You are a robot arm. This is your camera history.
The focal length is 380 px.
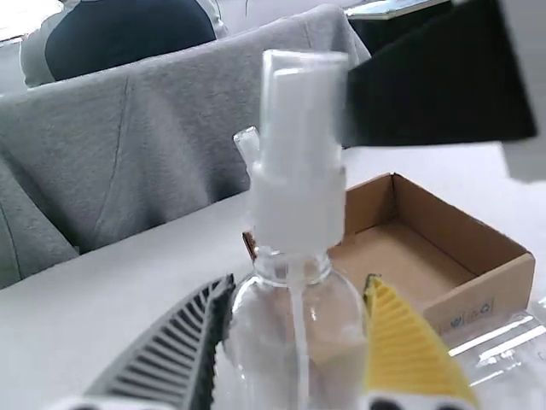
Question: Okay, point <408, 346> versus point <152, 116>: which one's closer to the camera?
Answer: point <408, 346>

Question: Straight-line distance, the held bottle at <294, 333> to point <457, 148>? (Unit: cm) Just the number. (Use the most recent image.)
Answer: 44.2

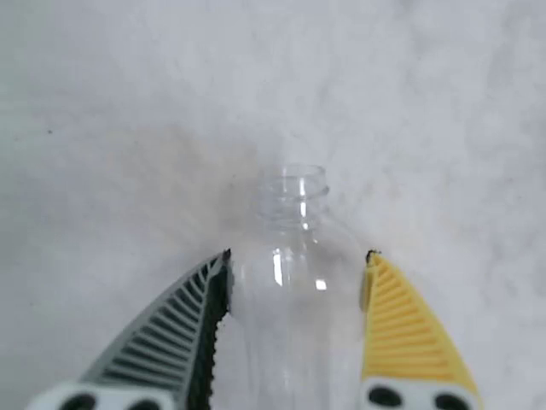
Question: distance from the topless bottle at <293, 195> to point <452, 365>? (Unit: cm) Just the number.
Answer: 6.9

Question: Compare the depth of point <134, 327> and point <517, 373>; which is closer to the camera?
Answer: point <134, 327>

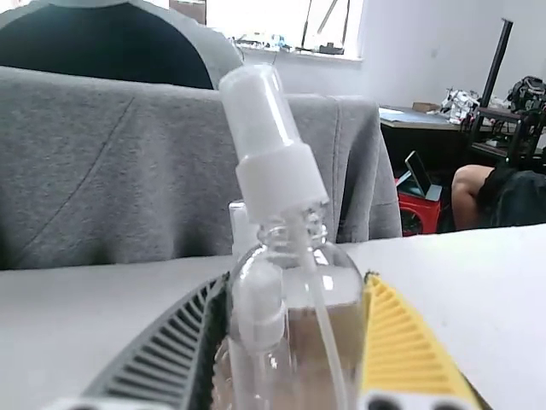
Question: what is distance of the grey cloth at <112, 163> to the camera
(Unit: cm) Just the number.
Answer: 36.2

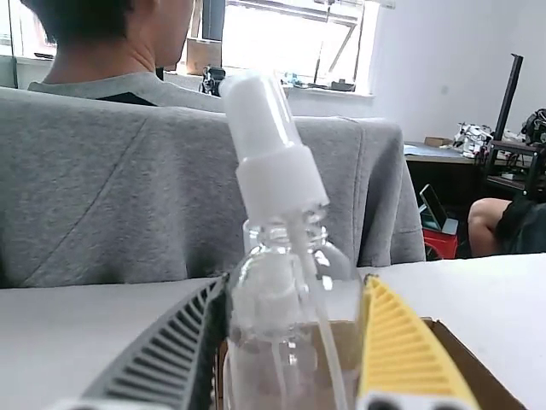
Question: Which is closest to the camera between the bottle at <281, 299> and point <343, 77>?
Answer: bottle at <281, 299>

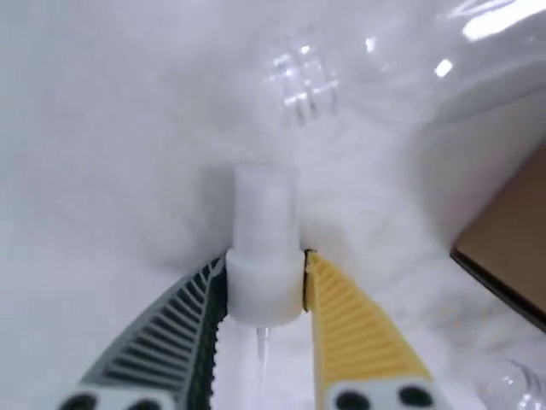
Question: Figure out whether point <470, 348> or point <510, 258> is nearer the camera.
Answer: point <510, 258>

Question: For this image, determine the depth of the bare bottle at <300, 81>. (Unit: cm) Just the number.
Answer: 11.8

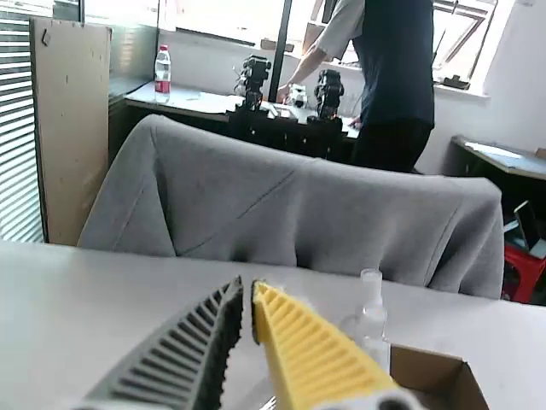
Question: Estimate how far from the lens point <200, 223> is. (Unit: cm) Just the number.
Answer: 51.9

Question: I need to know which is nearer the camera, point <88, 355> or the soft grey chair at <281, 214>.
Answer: point <88, 355>

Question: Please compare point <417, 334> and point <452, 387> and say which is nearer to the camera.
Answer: point <452, 387>

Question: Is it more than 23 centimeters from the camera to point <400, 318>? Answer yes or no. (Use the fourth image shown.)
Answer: No

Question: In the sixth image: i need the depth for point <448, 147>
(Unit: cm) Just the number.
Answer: 222.3

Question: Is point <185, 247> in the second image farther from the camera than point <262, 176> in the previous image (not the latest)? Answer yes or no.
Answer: Yes

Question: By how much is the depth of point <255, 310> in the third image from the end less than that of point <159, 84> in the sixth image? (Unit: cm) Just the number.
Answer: 142.2

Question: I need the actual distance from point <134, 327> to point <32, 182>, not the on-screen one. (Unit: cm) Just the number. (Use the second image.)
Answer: 7.5

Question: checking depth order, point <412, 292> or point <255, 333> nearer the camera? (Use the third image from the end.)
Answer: point <255, 333>

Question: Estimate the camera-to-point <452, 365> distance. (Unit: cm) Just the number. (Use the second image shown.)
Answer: 8.3

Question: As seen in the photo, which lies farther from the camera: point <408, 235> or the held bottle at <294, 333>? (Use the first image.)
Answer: point <408, 235>

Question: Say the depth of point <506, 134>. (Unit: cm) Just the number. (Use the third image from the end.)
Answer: 176.9

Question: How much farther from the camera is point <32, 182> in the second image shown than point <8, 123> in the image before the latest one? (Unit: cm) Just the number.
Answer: 2.3

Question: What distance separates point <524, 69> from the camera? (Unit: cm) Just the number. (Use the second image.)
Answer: 11.9

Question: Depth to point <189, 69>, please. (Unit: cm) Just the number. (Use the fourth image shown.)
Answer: 221.5

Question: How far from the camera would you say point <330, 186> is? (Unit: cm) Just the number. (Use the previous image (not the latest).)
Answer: 12.7

